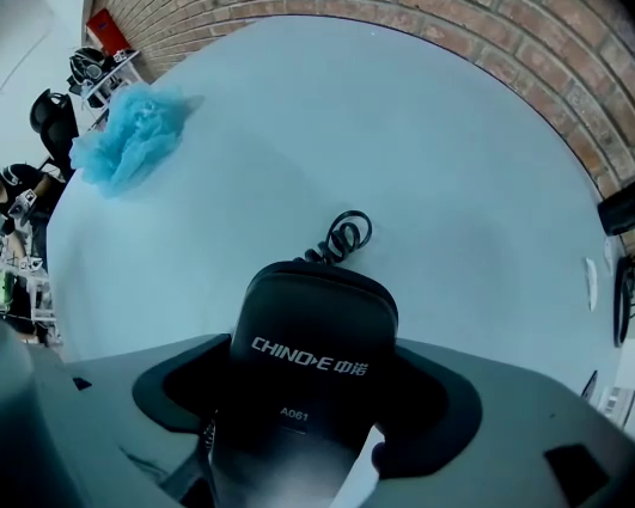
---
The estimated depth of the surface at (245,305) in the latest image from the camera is 8.6 centimeters.
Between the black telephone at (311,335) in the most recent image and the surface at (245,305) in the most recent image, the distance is 3.6 centimeters.
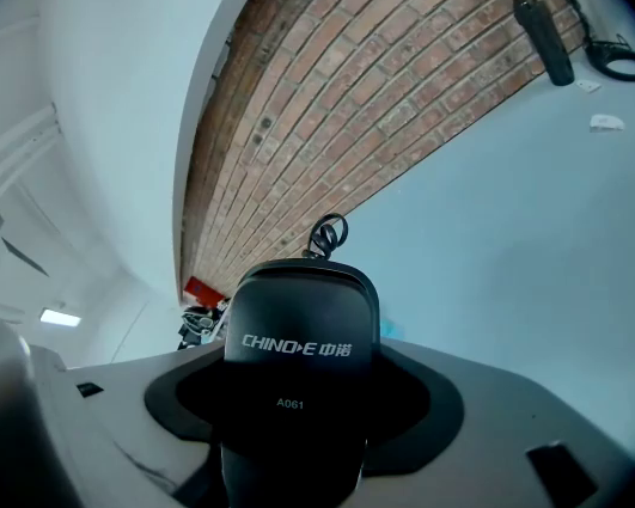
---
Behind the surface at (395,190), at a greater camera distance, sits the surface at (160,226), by 37.2 centimeters.
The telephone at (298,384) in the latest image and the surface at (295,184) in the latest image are 68.4 centimeters apart.
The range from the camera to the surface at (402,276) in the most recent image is 34.9 centimeters.
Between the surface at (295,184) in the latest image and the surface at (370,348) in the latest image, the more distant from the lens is the surface at (295,184) in the latest image.
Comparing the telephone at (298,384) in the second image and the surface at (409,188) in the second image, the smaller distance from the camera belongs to the telephone at (298,384) in the second image.
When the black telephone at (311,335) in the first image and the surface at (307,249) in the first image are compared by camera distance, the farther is the surface at (307,249) in the first image.
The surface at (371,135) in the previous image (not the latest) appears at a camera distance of 13.3 centimeters.
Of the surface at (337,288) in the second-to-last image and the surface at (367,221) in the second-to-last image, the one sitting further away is the surface at (367,221) in the second-to-last image.
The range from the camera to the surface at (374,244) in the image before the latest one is 11.3 centimeters.
